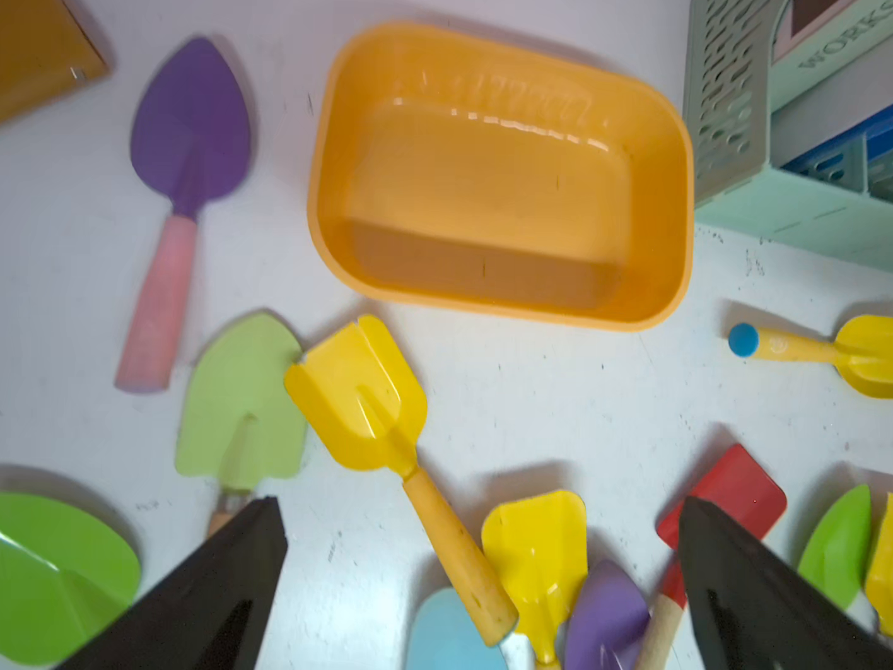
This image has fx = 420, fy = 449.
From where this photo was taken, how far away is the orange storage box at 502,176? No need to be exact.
33 cm
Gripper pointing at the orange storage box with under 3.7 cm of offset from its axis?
yes
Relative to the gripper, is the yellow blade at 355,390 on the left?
yes
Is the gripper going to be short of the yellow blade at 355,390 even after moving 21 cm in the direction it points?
no
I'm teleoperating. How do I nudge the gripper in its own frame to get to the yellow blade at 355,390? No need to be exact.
8 cm left, 10 cm down, 16 cm forward
